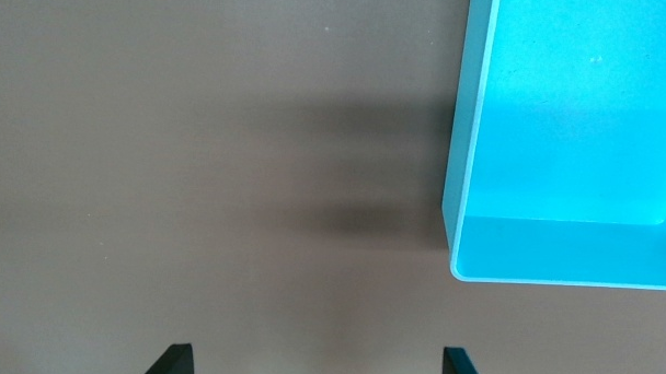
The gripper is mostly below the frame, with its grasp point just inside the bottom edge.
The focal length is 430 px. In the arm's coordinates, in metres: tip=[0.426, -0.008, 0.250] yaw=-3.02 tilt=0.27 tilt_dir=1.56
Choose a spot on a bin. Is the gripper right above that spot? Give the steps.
Bin: at (468, 159)
Spot straight below the gripper: (344, 165)
Error right in the image ≈ 0.090 m
Error up in the image ≈ 0.034 m
Image right, in the arm's axes = (cos(yaw), sin(yaw)) = (cos(-3.02), sin(-3.02)) = (-0.993, -0.121)
Image up, in the arm's axes = (-sin(yaw), cos(yaw)) = (0.121, -0.993)
Move = error right * image right + error up * image up = 0.090 * (-0.993, -0.121) + 0.034 * (0.121, -0.993) = (-0.085, -0.045) m
New position = tip + move = (0.426, -0.008) + (-0.085, -0.045) = (0.341, -0.053) m
Length of the move = sqrt((-0.085)^2 + (-0.045)^2) = 0.096 m
Lined up (within 0.02 m)? 0.096 >= 0.02, so no
